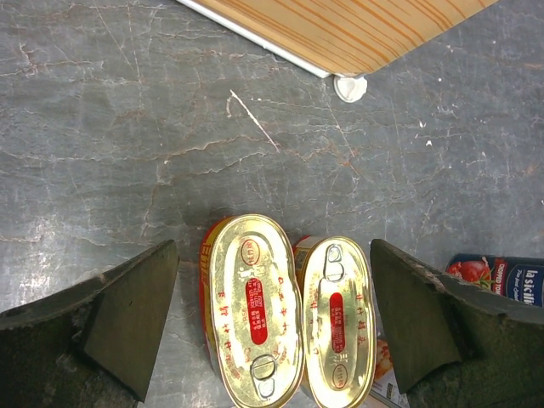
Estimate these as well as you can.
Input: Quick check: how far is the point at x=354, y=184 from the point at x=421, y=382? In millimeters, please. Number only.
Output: 266
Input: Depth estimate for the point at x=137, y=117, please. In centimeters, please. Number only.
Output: 25.5
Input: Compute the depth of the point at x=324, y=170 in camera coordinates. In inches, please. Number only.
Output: 13.0
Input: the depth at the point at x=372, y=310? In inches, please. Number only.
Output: 11.4
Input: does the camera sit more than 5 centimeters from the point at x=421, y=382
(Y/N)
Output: Y
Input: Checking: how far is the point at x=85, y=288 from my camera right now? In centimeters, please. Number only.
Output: 9.3
